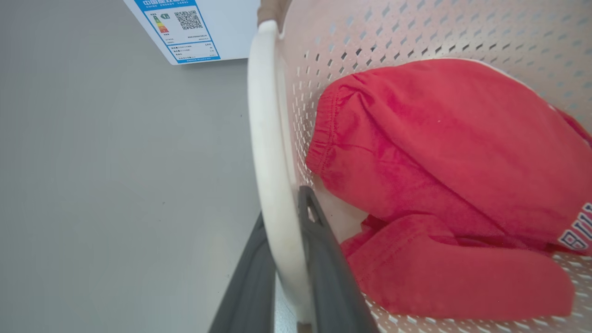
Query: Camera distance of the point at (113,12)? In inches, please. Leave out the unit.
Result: 10.0
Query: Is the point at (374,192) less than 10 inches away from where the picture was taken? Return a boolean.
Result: True
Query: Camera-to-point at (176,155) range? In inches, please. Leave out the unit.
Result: 9.3
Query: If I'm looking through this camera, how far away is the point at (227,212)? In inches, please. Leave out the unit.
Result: 9.0
